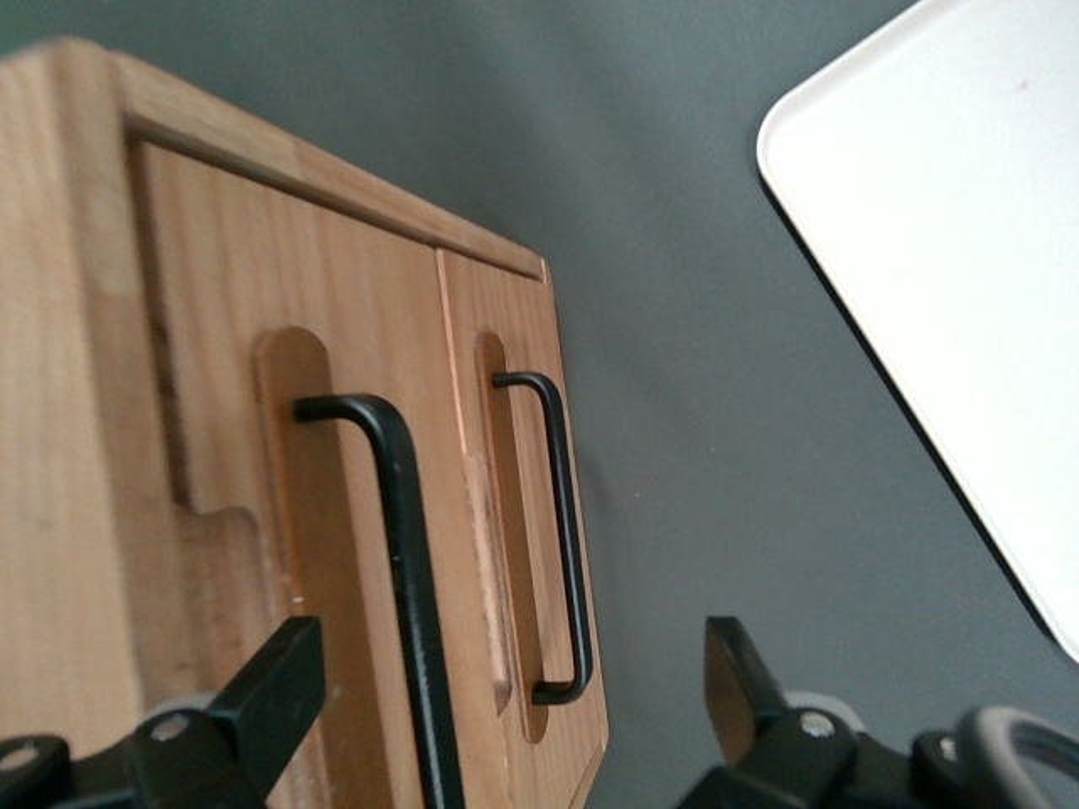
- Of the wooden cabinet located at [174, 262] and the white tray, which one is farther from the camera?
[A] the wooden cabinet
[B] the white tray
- [B] the white tray
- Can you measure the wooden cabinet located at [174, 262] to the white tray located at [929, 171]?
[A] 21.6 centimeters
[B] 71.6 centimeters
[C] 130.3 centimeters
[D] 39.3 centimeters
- [D] 39.3 centimeters
